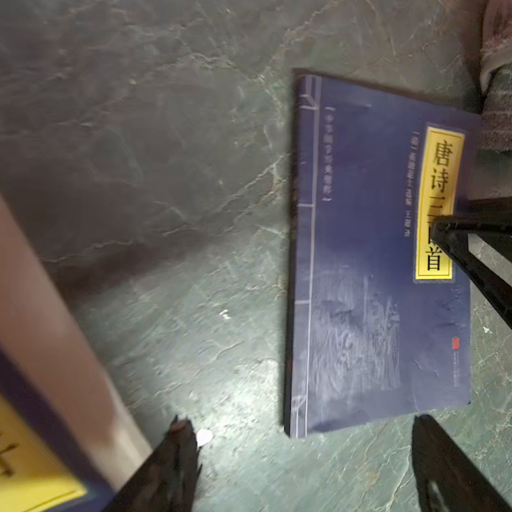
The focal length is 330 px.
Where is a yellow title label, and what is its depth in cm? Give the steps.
Location: (444, 141)
Edge pixels: (431, 279), (444, 129)
Apparent size = √((444 - 431)² + (279 - 129)²) = 151 px
True size ≈ 9.5 cm
Distance = focal length · true size / apparent size = 330 · 9.5 / 151 = 20.8 cm
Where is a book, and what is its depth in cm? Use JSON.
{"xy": [385, 149], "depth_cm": 20.2}
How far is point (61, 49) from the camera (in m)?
0.14
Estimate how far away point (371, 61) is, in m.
0.20
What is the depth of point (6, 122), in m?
0.13
